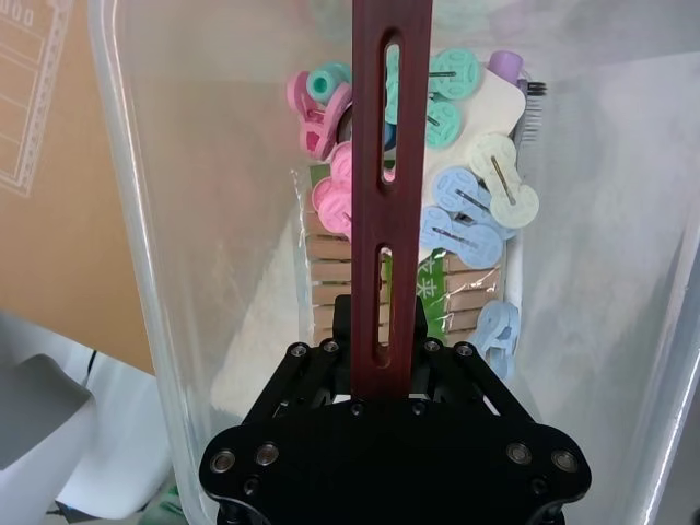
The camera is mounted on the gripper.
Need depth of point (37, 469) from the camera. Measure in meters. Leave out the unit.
0.458
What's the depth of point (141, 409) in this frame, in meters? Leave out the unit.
0.748
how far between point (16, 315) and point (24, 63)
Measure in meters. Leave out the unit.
0.251
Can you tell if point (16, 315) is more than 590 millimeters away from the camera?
Nope
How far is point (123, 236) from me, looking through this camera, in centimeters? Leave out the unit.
41.2
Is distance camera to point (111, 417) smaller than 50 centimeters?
Nope
